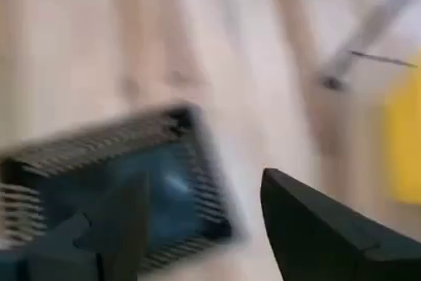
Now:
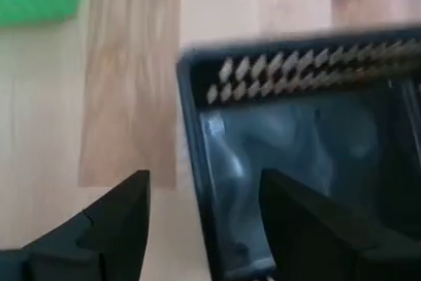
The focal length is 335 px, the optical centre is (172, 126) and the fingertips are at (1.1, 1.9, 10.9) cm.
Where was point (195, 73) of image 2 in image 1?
[4, 172]
